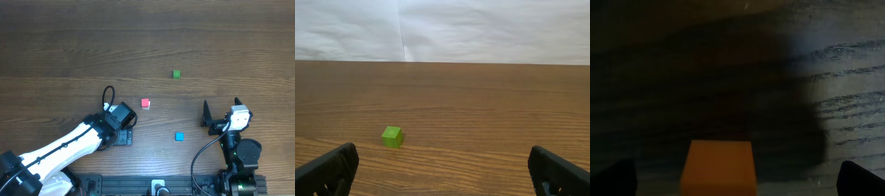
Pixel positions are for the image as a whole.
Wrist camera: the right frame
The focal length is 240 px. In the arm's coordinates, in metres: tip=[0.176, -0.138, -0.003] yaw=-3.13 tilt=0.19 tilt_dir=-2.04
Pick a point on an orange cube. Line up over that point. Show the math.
Orange cube: at (718, 180)
Going straight down, the gripper lands at: (734, 175)
Gap right in the image ≈ -0.006 m
Gap up in the image ≈ 0.013 m (measured in the arm's xy plane; from this camera angle, the point appears below the landing spot)
Image right, in the arm's axes = (cos(yaw), sin(yaw)) = (cos(-3.13), sin(-3.13)) = (-1.000, -0.012)
Image up, in the arm's axes = (-sin(yaw), cos(yaw)) = (0.012, -1.000)
Move = gap right × image right + gap up × image up = -0.006 × (-1.000, -0.012) + 0.013 × (0.012, -1.000) = (0.006, -0.013) m
Goal = tip + move = (0.176, -0.138) + (0.006, -0.013) = (0.182, -0.151) m
Length of the move = √(0.006² + (-0.013)²) = 0.014 m
Lined up before the move (within 0.02 m)? 0.014 < 0.02, so yes
